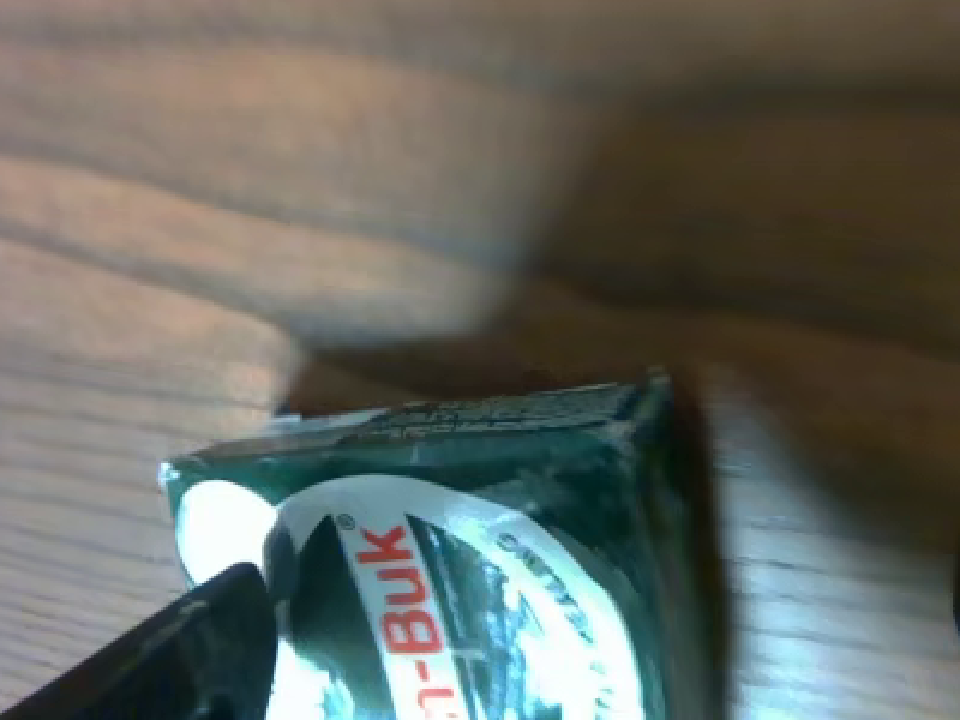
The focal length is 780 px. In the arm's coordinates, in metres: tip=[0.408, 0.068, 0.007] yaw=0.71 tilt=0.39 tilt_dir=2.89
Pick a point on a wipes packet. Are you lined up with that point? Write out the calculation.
Wipes packet: at (466, 534)
Going straight down, the gripper lands at: (589, 616)
Error right in the picture ≈ -0.012 m
Error up in the picture ≈ 0.014 m
Picture right, in the arm's axes = (cos(yaw), sin(yaw)) = (cos(0.71), sin(0.71)) = (0.758, 0.652)
Picture up, in the arm's axes = (-sin(yaw), cos(yaw)) = (-0.652, 0.758)
Move = error right × picture right + error up × picture up = -0.012 × (0.758, 0.652) + 0.014 × (-0.652, 0.758) = (-0.018, 0.003) m
New position = tip + move = (0.408, 0.068) + (-0.018, 0.003) = (0.390, 0.071) m
Length of the move = √((-0.018)² + 0.003²) = 0.018 m
Lined up (within 0.02 m)? 0.018 < 0.02, so yes
